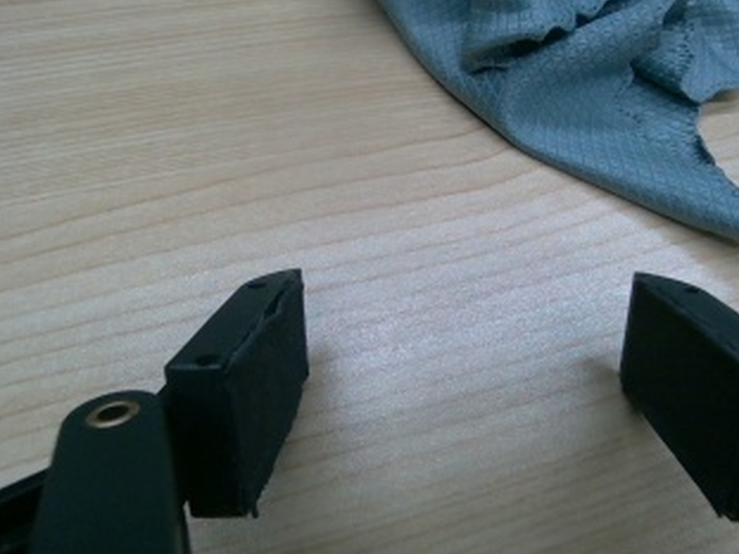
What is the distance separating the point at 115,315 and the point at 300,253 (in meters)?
0.042

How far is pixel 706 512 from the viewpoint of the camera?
0.088 m

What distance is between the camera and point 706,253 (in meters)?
0.114

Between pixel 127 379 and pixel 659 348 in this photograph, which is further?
pixel 127 379

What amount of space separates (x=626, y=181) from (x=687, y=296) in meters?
0.054

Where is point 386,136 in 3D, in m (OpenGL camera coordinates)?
(0.005, 0.038, -0.139)

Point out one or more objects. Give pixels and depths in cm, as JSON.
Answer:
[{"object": "cloth", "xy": [611, 89], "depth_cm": 13.7}]

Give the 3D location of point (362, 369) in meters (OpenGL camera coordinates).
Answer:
(-0.001, -0.019, -0.107)

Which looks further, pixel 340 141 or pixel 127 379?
pixel 340 141

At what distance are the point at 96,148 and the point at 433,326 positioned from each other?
10.3 centimetres

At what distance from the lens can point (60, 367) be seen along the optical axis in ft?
0.368

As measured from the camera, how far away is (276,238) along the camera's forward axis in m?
0.125

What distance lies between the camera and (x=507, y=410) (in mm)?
100

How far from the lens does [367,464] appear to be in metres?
0.097

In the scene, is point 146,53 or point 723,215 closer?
point 723,215

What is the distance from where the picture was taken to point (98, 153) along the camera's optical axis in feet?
0.468

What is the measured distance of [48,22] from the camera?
0.569ft

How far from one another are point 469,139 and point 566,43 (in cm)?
3.3
